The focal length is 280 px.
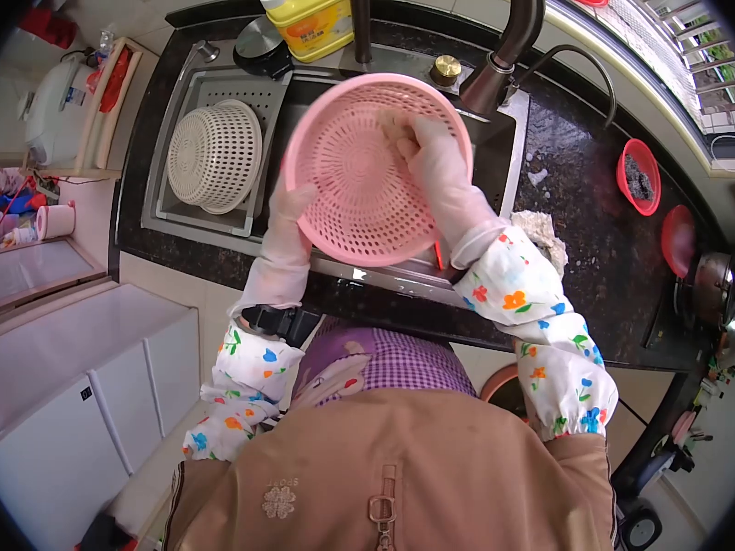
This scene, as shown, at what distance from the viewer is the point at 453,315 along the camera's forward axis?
48.7cm

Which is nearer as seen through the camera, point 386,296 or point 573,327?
point 573,327

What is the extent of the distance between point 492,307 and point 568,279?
31.7 cm

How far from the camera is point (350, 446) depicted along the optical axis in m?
0.190

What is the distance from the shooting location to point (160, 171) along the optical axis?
461 mm

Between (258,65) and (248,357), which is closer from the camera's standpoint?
(248,357)

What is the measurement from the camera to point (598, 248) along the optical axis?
0.453 metres

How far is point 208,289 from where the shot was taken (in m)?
1.452

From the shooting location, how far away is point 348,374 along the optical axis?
1.186 feet

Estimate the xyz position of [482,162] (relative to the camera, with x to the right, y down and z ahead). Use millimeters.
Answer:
(275, -271, 595)

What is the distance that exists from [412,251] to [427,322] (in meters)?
0.172

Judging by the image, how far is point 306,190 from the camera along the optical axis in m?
0.285

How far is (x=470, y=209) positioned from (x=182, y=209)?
1.816ft

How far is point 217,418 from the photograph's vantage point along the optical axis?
0.794ft

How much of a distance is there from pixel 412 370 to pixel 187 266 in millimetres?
468

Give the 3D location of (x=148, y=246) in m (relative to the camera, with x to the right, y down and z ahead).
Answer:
(-0.485, -0.063, 0.481)

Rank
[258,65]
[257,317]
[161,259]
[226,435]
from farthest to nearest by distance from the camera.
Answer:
[161,259] → [258,65] → [257,317] → [226,435]

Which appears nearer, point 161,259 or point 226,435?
point 226,435

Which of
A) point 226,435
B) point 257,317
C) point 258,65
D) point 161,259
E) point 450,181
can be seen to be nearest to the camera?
point 226,435

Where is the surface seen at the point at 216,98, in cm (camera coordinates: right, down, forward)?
(-33.0, -38.7, 46.1)

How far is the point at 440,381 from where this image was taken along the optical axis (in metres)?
0.339

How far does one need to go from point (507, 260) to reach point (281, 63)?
1.643 ft

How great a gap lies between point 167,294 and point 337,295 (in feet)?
4.686
